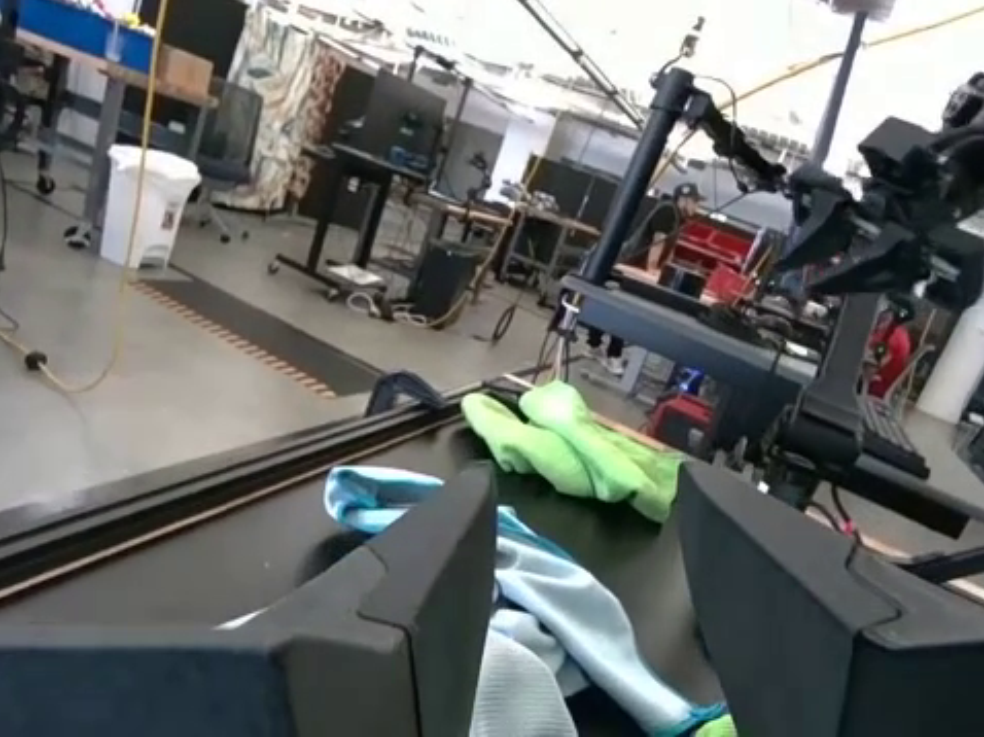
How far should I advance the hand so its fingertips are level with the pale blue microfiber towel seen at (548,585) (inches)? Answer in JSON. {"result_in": 8.8}
